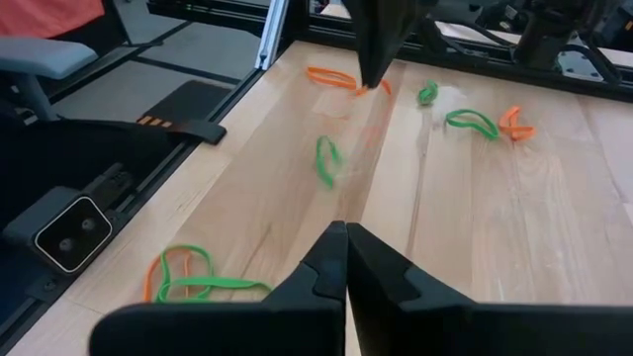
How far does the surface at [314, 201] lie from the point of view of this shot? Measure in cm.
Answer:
29.0 centimeters
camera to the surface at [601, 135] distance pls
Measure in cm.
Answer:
37.8 centimeters
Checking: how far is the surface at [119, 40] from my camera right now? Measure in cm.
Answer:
208.3 centimeters
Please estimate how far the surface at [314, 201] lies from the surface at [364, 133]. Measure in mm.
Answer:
116 millimeters
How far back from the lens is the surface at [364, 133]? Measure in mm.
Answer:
362 millimeters
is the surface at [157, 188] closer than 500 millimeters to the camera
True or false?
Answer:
True
